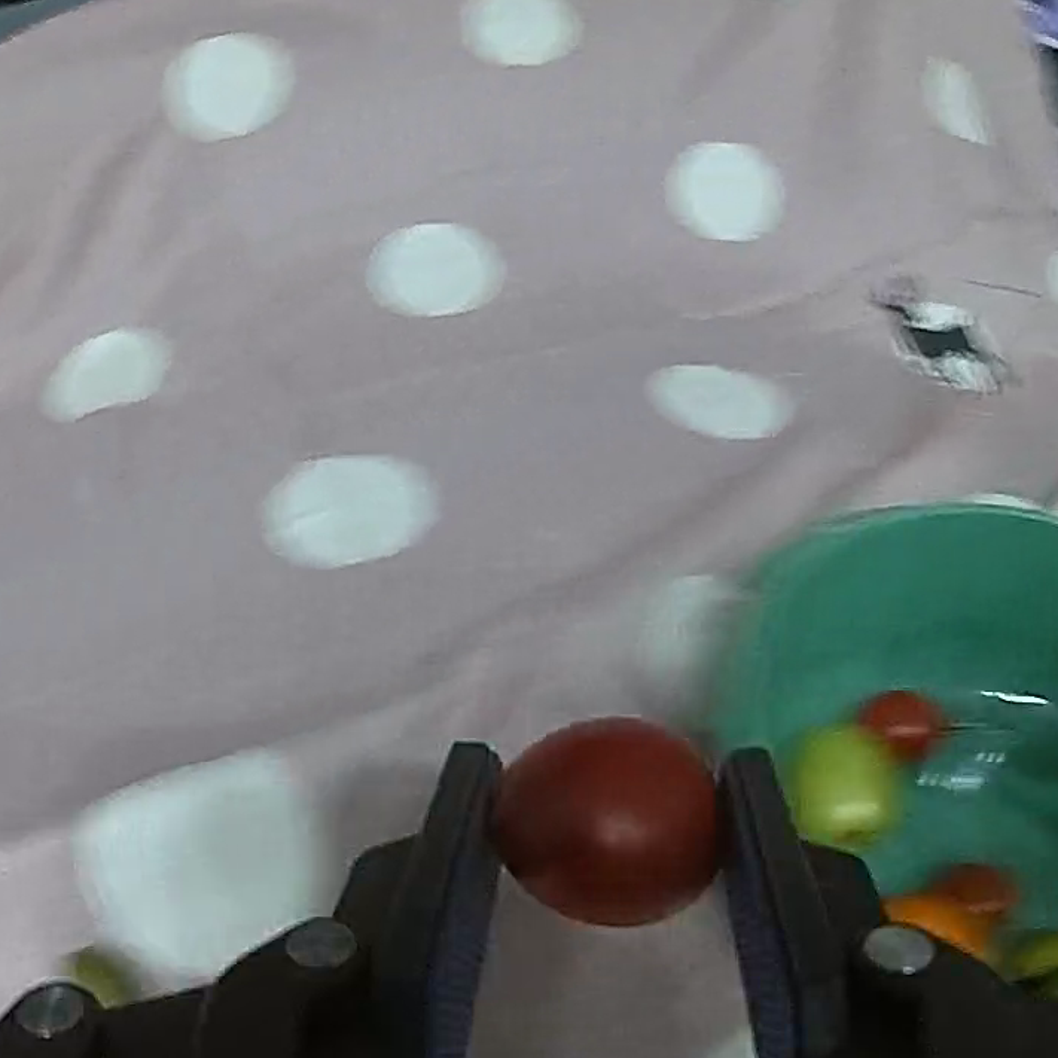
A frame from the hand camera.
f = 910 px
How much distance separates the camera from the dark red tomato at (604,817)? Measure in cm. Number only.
10.4
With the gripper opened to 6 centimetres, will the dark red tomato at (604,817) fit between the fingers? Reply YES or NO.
YES
